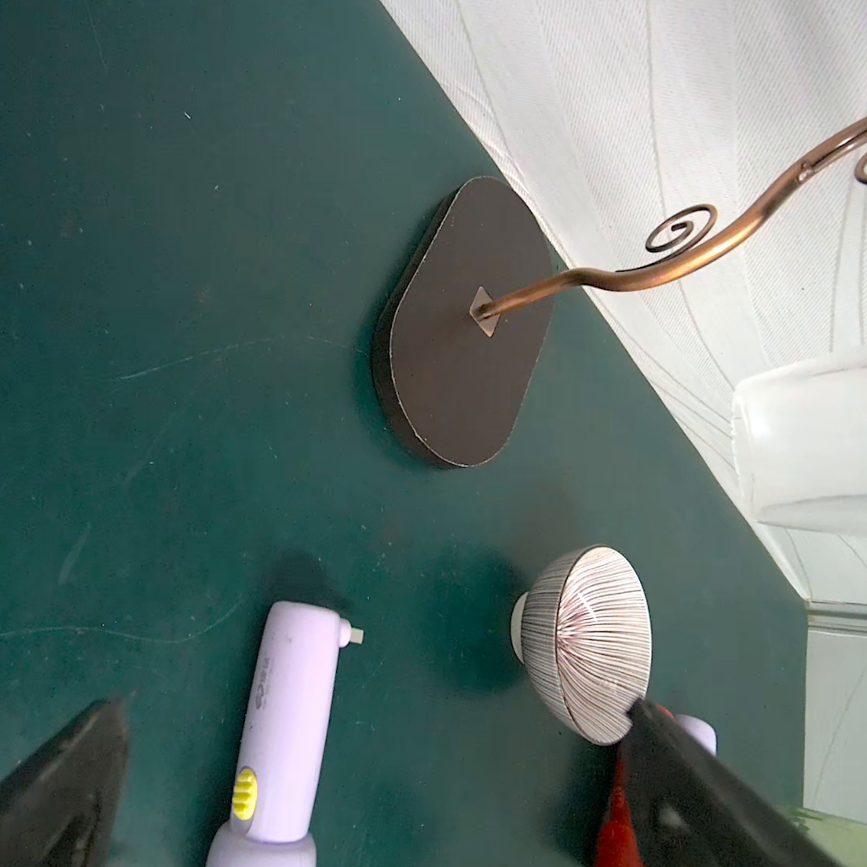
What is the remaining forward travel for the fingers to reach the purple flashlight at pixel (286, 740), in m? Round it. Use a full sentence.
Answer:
Along the gripper's pointing direction, the purple flashlight at pixel (286, 740) lies ahead of the fingertips by 0.08 meters.
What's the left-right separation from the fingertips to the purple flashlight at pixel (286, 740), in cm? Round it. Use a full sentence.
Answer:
Lining my fingers up with the purple flashlight at pixel (286, 740) takes a sideways move of 4 centimeters left.
